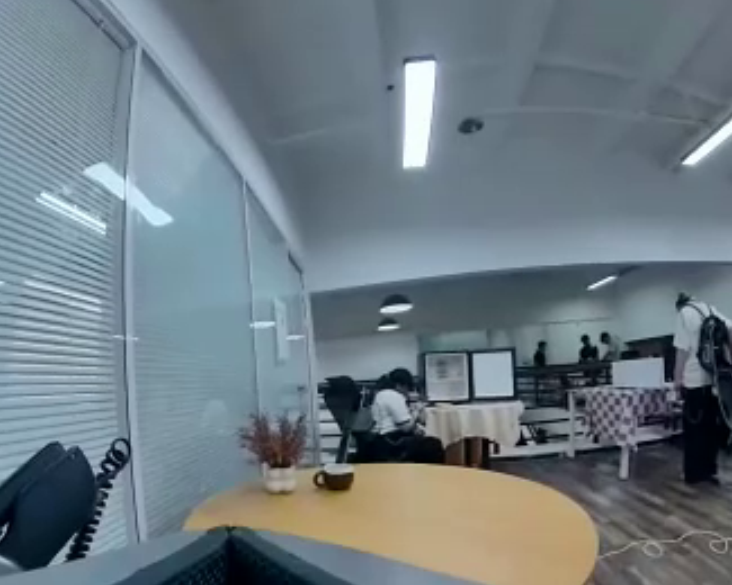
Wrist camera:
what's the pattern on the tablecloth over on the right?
It has a checkered pattern of dark and light squares.
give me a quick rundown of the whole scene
A rounded wooden table in the foreground holds a dried plant in a white pot and a dark mug, with glass panels and blinds along the left. Farther back, someone is seated near a cloth-covered table with display boards, and a person with a backpack stands on the right. A few more people are visible in the distance under long ceiling lights.
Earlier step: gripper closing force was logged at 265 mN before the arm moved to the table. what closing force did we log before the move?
265 mN
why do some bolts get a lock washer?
It helps keep the fastener from working loose under vibration.
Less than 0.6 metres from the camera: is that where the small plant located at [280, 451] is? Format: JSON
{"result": false}
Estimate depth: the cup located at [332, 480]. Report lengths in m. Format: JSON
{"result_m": 0.93}
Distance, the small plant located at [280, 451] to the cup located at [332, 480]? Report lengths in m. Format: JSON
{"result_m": 0.19}
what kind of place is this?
An indoor office-like space
